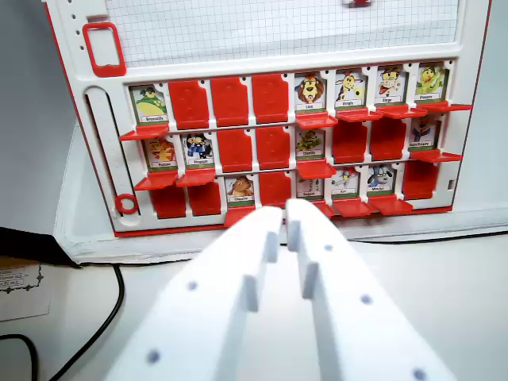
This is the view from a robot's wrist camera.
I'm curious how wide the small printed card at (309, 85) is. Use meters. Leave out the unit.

0.024

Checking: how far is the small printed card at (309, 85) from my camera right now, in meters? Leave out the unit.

0.219

